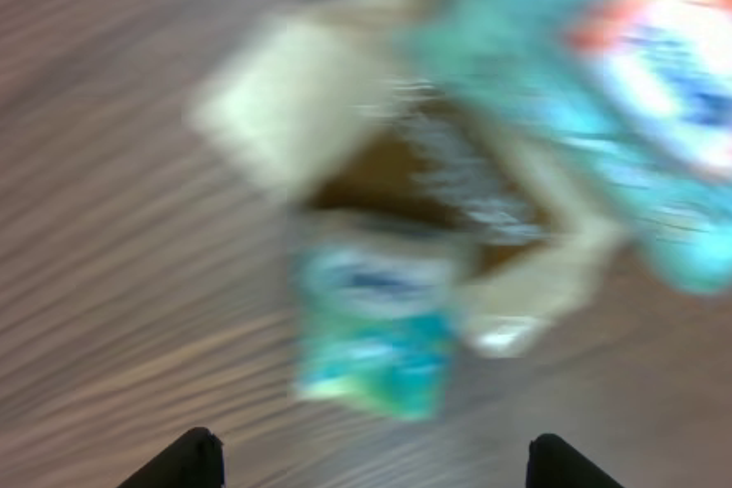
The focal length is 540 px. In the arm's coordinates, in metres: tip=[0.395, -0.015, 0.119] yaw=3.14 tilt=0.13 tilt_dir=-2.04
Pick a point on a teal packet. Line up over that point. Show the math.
Teal packet: at (383, 266)
Where the gripper would land: (373, 292)
Gap right in the picture ≈ 0.003 m
Gap up in the picture ≈ 0.009 m
Picture right, in the arm's axes = (cos(yaw), sin(yaw)) = (cos(3.14), sin(3.14)) = (-1.000, 0.002)
Picture up, in the arm's axes = (-sin(yaw), cos(yaw)) = (-0.002, -1.000)
Move = gap right × picture right + gap up × picture up = 0.003 × (-1.000, 0.002) + 0.009 × (-0.002, -1.000) = (-0.003, -0.009) m
Goal = tip + move = (0.395, -0.015) + (-0.003, -0.009) = (0.392, -0.024) m
Distance to move = √((-0.003)² + (-0.009)²) = 0.009 m
Lined up before the move (within 0.02 m)? 0.009 < 0.02, so yes
